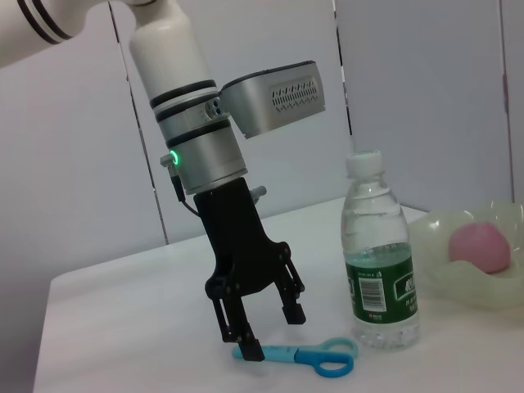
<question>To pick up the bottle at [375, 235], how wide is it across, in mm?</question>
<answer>58</answer>
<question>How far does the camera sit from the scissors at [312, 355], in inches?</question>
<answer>17.8</answer>
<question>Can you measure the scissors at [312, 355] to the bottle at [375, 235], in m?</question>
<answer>0.125</answer>
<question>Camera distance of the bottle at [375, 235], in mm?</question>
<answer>430</answer>
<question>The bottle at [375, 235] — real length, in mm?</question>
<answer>181</answer>
